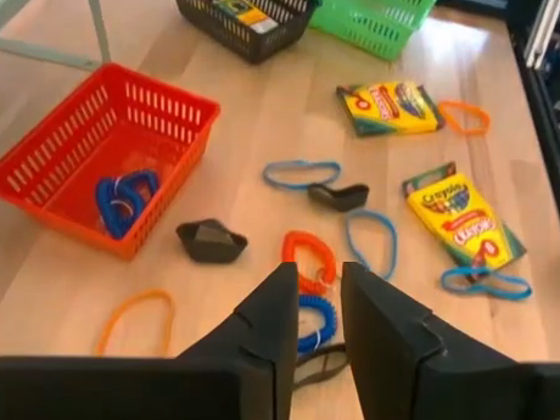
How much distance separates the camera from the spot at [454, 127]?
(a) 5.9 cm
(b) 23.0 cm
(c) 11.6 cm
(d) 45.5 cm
(d) 45.5 cm

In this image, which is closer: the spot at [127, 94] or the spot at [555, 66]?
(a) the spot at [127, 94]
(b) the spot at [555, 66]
(a) the spot at [127, 94]

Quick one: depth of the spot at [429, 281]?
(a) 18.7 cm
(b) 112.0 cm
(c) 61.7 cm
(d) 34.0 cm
(d) 34.0 cm

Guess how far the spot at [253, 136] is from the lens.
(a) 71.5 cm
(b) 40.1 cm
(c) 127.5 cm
(b) 40.1 cm

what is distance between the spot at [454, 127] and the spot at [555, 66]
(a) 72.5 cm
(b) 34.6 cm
(b) 34.6 cm

